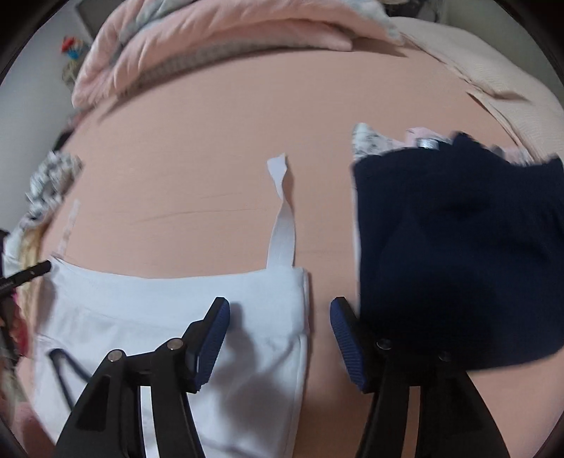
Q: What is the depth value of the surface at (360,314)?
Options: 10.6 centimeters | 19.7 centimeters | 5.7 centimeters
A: 10.6 centimeters
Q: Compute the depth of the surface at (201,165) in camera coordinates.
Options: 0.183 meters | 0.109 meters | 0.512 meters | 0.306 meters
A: 0.183 meters
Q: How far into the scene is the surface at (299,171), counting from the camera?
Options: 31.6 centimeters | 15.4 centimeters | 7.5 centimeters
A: 15.4 centimeters
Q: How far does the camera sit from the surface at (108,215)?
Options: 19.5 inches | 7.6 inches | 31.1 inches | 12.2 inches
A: 7.6 inches
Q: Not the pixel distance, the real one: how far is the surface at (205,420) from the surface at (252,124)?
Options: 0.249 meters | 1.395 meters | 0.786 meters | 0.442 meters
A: 0.249 meters
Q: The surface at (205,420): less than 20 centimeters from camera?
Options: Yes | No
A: Yes
